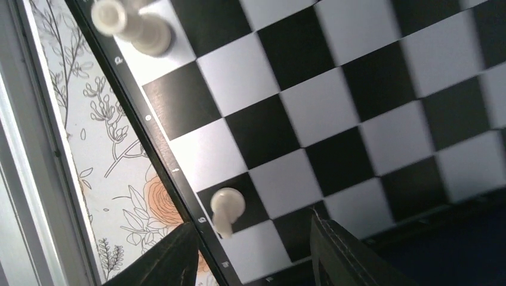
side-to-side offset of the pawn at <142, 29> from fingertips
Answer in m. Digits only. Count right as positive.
-0.048
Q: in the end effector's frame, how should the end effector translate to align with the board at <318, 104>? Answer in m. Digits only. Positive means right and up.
0.030, 0.034
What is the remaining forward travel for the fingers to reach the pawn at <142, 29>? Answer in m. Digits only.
0.041
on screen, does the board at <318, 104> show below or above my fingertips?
above
